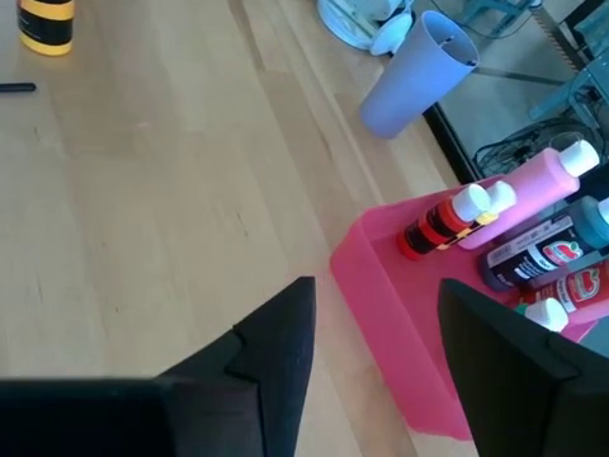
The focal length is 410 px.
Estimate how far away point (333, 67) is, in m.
0.51
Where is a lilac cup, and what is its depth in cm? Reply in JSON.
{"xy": [415, 74], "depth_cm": 42.4}
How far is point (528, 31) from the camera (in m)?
4.00
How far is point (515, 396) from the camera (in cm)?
6.8
